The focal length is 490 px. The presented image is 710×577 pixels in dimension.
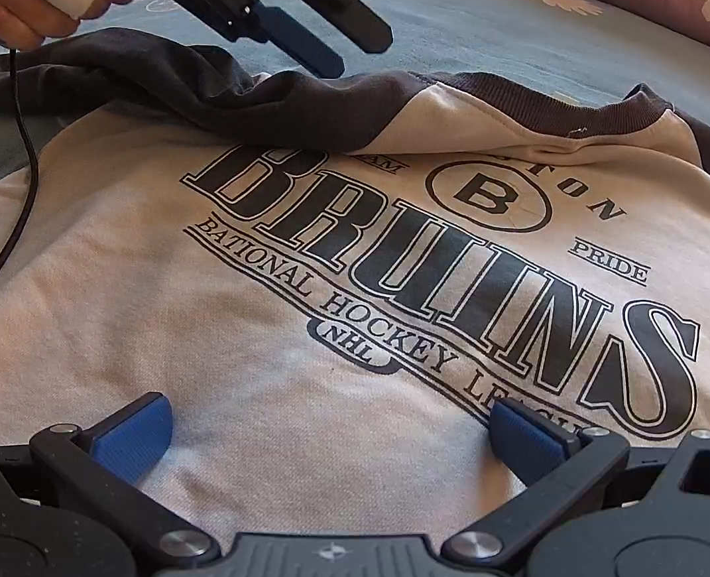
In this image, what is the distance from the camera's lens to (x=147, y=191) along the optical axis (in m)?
0.21

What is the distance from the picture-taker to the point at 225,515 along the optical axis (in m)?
0.12

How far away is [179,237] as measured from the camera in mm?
192

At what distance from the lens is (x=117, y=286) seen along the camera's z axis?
0.17 metres

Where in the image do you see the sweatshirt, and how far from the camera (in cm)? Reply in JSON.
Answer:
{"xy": [283, 362], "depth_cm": 15.7}

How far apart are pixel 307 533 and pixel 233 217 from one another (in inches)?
5.27

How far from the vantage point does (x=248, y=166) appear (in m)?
0.23

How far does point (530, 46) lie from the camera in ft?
1.30

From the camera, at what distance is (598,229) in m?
0.21

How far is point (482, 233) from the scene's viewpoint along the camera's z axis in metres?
0.20

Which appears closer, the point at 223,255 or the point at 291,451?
the point at 291,451

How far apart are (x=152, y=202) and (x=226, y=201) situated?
3.4 centimetres

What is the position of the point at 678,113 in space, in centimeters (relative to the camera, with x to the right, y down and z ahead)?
(22.6, -12.0, 27.3)

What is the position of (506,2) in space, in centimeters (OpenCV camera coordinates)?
(18.5, -34.0, 49.9)

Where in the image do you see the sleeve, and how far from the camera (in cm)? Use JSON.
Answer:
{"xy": [217, 90], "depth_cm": 24.2}

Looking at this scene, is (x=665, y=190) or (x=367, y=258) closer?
(x=367, y=258)

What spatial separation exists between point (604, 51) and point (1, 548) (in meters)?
0.56

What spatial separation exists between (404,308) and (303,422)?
0.06 meters
